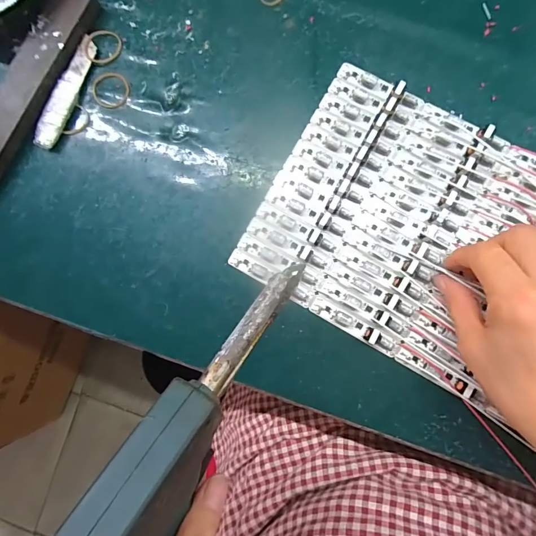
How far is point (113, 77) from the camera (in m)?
0.307
